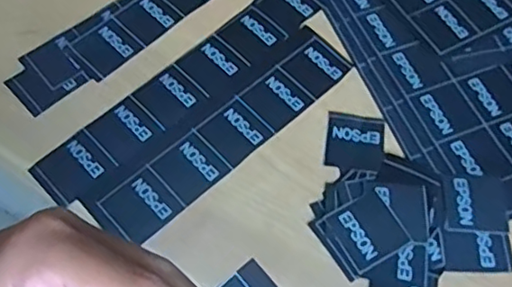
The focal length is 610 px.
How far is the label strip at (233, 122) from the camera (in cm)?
41.6
